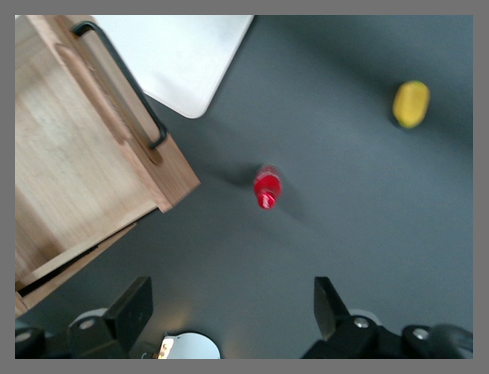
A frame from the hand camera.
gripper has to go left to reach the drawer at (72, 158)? Yes
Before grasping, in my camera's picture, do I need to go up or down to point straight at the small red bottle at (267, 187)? Up
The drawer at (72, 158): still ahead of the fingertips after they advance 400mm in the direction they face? No
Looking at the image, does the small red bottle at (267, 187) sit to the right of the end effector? Yes
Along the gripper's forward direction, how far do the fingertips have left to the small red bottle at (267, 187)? 326mm
